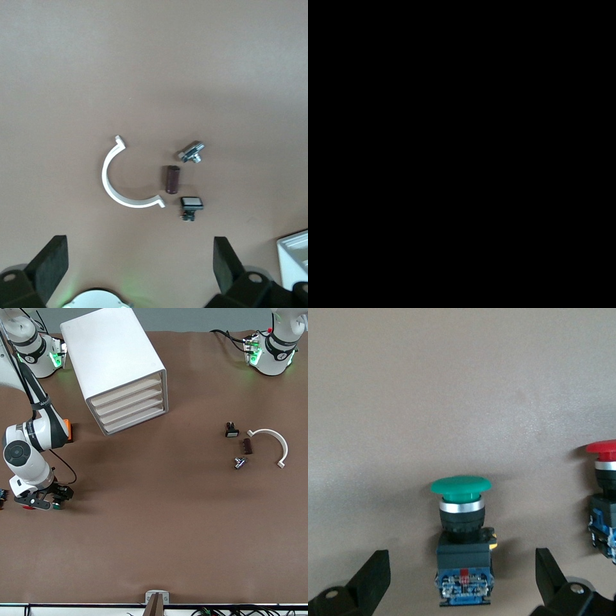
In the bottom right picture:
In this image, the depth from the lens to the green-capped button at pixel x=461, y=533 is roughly 0.153 meters.
